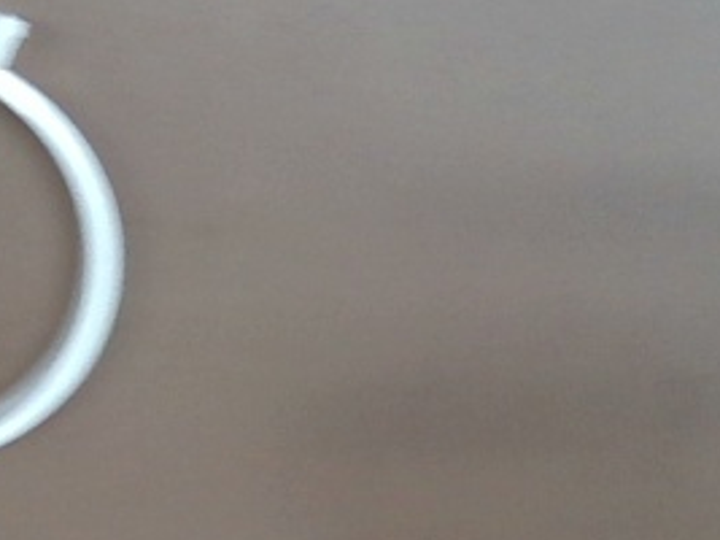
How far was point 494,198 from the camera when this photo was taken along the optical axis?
463 mm

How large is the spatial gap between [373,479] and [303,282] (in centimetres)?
10.0

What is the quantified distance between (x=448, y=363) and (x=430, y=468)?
1.98 inches

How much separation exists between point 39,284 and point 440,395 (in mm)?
186

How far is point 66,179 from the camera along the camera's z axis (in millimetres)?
393

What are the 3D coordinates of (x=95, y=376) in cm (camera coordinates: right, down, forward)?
(-10.8, 4.3, 41.5)

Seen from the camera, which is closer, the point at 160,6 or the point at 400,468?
the point at 160,6

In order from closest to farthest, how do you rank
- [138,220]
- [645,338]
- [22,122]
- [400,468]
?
[22,122], [138,220], [400,468], [645,338]

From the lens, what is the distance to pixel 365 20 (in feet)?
1.390

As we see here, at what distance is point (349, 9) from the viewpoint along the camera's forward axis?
16.55 inches

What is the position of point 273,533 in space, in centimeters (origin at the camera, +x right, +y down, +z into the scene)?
(-3.9, 11.7, 46.1)

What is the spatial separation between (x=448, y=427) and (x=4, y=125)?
23.6cm

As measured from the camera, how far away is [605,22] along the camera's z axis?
46.3cm

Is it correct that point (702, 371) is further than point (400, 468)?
Yes

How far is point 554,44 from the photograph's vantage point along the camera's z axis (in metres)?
0.456

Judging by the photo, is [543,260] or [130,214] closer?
[130,214]

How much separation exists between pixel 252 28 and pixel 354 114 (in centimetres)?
5.5

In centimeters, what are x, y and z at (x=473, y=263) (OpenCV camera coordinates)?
(4.8, -0.3, 46.6)

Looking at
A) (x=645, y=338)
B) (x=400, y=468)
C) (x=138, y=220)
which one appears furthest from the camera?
(x=645, y=338)

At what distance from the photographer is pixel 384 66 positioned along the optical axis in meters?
0.431

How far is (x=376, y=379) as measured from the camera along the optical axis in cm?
46.2

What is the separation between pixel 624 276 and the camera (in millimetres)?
496

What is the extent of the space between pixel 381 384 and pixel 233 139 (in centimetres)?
12.8
